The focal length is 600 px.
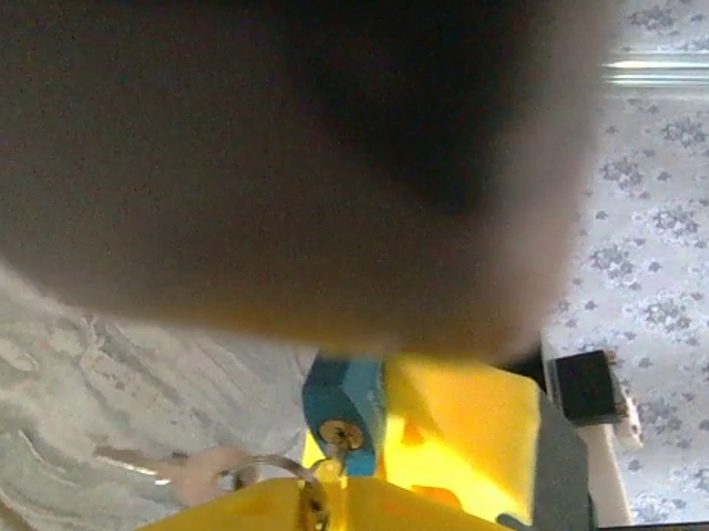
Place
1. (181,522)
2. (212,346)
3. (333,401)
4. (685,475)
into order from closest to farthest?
(181,522) → (333,401) → (212,346) → (685,475)

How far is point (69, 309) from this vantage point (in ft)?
0.379

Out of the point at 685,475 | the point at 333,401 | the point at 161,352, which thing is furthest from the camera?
the point at 685,475

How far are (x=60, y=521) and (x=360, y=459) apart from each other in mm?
67

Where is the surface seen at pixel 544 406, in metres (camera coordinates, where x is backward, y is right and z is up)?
(-0.129, 0.040, -0.030)

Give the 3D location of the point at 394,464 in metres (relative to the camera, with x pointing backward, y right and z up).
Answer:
(-0.112, 0.007, -0.037)

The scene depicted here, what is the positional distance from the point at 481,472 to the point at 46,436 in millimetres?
83

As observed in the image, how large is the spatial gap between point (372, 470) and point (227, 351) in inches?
3.43

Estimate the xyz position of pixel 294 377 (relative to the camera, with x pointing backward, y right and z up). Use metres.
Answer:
(-0.236, -0.024, -0.044)

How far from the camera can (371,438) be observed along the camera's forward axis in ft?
0.338

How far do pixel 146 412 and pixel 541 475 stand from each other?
92 mm

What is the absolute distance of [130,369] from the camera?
137 millimetres

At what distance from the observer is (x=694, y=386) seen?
2.261 ft

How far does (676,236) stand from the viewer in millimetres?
740

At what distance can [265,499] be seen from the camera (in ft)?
0.260

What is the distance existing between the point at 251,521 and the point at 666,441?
2.375 ft

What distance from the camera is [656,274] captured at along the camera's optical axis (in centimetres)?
73.3

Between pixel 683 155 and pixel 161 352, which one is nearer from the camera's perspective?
pixel 161 352

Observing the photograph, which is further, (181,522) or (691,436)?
(691,436)

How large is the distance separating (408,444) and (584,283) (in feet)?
2.281

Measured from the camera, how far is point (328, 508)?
0.274 ft

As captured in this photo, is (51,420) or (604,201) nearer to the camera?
(51,420)

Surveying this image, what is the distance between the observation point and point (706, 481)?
0.660 metres
